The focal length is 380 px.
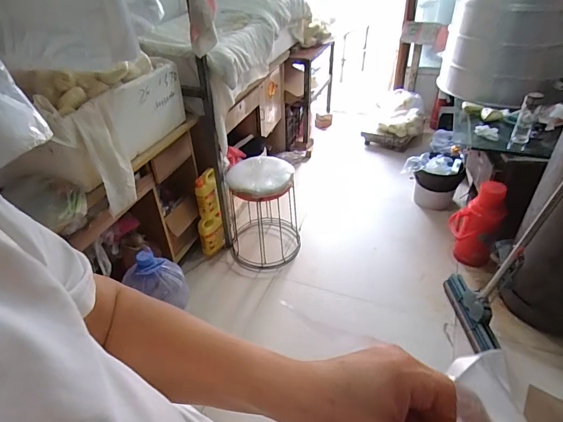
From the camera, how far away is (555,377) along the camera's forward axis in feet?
4.595

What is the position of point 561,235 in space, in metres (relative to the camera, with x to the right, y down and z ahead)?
(0.925, 0.080, 1.311)

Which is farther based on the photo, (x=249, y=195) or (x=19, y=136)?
(x=249, y=195)

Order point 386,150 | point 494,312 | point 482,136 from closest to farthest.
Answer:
1. point 494,312
2. point 482,136
3. point 386,150

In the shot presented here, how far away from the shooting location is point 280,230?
6.489ft

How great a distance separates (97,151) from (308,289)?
41.90 inches

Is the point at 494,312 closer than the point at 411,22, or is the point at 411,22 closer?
the point at 494,312

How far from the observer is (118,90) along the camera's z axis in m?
1.123

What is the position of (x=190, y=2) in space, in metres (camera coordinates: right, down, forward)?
(-0.294, -0.671, 1.212)

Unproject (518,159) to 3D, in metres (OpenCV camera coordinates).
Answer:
(0.985, -0.215, 1.639)

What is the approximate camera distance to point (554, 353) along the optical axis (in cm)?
145.0

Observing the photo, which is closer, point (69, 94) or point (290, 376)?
point (290, 376)

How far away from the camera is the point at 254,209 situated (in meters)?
2.008

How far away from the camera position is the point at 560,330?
4.798ft

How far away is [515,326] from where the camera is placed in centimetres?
149.8

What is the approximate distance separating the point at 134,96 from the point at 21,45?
0.405m

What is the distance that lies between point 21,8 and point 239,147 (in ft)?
4.302

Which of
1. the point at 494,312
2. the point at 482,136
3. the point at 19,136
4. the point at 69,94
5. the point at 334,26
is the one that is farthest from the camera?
the point at 334,26

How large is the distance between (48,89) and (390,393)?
125.3 centimetres

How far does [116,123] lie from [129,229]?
549 mm

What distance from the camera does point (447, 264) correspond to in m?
1.817

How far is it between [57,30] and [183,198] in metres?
0.969

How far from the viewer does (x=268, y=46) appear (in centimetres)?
176.4
